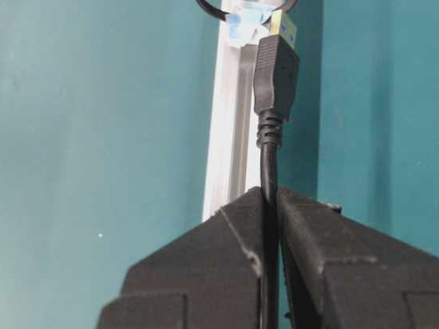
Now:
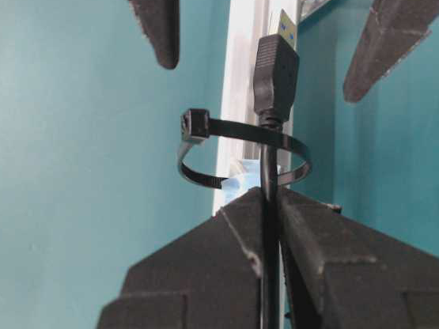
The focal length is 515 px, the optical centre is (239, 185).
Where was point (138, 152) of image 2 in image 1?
[153, 15]
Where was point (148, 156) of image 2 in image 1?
[161, 18]
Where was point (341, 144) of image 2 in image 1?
[328, 8]
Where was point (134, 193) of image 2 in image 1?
[149, 48]
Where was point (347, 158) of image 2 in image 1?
[334, 20]
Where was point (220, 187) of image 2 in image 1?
[224, 18]
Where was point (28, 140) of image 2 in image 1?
[57, 6]
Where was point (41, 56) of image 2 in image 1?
out of view
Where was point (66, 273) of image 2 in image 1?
[92, 112]
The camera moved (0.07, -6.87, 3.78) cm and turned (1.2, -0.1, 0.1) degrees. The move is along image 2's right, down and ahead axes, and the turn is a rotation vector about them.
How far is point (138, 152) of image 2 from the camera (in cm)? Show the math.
Match in image 1: (153, 15)
Lens distortion: small
With the camera's turn undone = (153, 15) rotated by (-1.2, 0.1, -0.1) degrees = (154, 27)
Shift in y = 27 - 152 = -125 px
Pixels from centre = 27 - 185 = -158 px
Depth = (focal length * move down - pixels from centre * move ahead) / shift = (515 * (-6.87) - (-158) * 3.78) / (-125) = (-3538.05 - (-597.24)) / (-125) = -2940.81 / (-125) = 23.5 cm
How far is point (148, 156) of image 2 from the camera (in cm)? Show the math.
Match in image 1: (161, 18)
Lens distortion: small
With the camera's turn undone = (161, 18) rotated by (-1.2, 0.1, -0.1) degrees = (162, 30)
Shift in y = 30 - 156 = -126 px
Pixels from centre = 30 - 185 = -155 px
Depth = (focal length * move down - pixels from centre * move ahead) / shift = (515 * (-6.87) - (-155) * 3.78) / (-126) = (-3538.05 - (-585.9)) / (-126) = -2952.15 / (-126) = 23.4 cm
